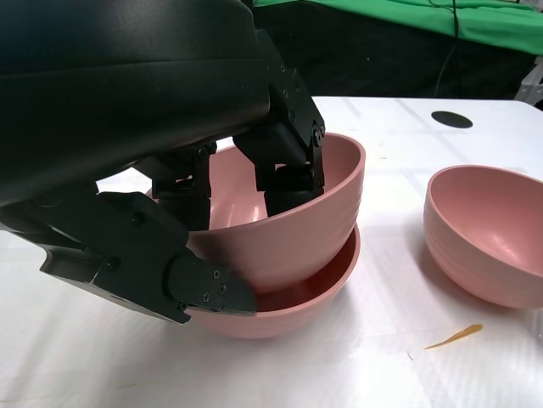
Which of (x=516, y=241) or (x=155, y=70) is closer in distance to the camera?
(x=155, y=70)

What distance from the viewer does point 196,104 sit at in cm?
7.2

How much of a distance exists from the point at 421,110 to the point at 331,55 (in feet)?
1.033

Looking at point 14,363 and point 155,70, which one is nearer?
point 155,70

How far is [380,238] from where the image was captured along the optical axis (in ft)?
0.928

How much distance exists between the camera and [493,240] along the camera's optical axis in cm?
27.9

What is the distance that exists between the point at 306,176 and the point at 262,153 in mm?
21

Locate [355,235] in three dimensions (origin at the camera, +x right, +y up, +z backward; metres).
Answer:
(0.046, -0.018, -0.197)

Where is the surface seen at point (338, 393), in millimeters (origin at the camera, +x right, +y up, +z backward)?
(34, -102, -180)

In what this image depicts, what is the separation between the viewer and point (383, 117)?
19.35 inches

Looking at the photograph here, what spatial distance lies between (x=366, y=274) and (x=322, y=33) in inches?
25.38

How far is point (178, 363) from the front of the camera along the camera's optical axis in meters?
0.186

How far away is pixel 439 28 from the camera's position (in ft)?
2.458

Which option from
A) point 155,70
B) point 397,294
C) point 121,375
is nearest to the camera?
point 155,70

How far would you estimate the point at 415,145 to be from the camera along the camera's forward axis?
0.427 metres

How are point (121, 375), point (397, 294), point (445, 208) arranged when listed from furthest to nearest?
point (445, 208)
point (397, 294)
point (121, 375)

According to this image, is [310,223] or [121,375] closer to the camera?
[310,223]

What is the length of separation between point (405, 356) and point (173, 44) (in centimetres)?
20.6

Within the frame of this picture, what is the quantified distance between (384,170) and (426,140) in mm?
114

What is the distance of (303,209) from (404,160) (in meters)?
0.309

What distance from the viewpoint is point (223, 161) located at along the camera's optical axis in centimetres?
22.2

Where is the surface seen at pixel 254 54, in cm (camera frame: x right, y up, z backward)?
(-0.5, 3.9, -8.7)

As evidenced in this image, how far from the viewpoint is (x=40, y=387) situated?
0.557 ft
